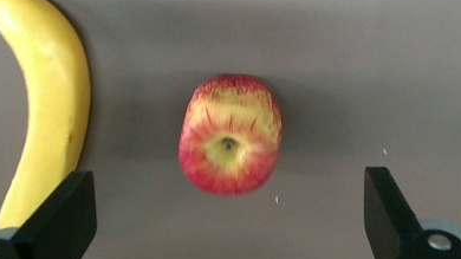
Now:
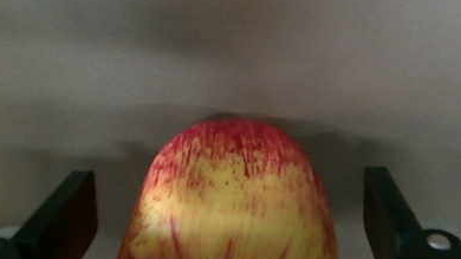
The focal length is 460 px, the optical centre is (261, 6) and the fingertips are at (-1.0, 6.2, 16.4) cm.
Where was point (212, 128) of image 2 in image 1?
[221, 78]
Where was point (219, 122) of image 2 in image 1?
[224, 76]
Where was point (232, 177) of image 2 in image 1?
[231, 95]
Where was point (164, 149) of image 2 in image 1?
[199, 87]
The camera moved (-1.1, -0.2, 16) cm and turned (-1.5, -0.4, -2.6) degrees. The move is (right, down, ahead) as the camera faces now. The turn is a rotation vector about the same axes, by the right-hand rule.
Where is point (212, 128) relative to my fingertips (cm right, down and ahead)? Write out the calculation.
In image 1: (221, 78)
Lens distortion: small
With the camera's turn undone = (221, 78) rotated by (1.5, 0.4, 2.6) degrees = (221, 64)
Disparity in y = 64 − 128 = -64 px
Pixels from centre = 64 − 6 = 58 px
Depth = (focal length × move down − pixels from centre × move ahead) / disparity = (460 × (-0.2) − 58 × 16) / (-64) = (-92 − 928) / (-64) = -1020 / (-64) = 15.9 cm
Right of the camera = (x − centre x) × depth / focal length = (212 − 261) × 15.9 / 460 = -1.7 cm
Down from the camera = (y − centre y) × depth / focal length = (128 − 6) × 15.9 / 460 = 4.2 cm
Offset = (right, down, depth) − fingertips = (-1.7, 4.2, 15.9) − (-1.0, 6.2, 16.4) = (-0.7, -2.0, -0.5) cm
Would the fingertips close on that exact spot? no
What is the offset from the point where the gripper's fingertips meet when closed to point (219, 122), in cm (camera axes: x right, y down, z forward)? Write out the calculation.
In image 1: (224, 76)
Lens distortion: small
With the camera's turn undone = (224, 76) rotated by (1.5, 0.4, 2.6) degrees = (225, 62)
Disparity in y = 62 − 122 = -60 px
Pixels from centre = 62 − 6 = 56 px
Depth = (focal length × move down − pixels from centre × move ahead) / disparity = (460 × (-0.2) − 56 × 16) / (-60) = (-92 − 896) / (-60) = -988 / (-60) = 16.5 cm
Right of the camera = (x − centre x) × depth / focal length = (219 − 261) × 16.5 / 460 = -1.5 cm
Down from the camera = (y − centre y) × depth / focal length = (122 − 6) × 16.5 / 460 = 4.2 cm
Offset = (right, down, depth) − fingertips = (-1.5, 4.2, 16.5) − (-1.0, 6.2, 16.4) = (-0.5, -2.0, 0.1) cm
Would the fingertips close on that exact spot? no
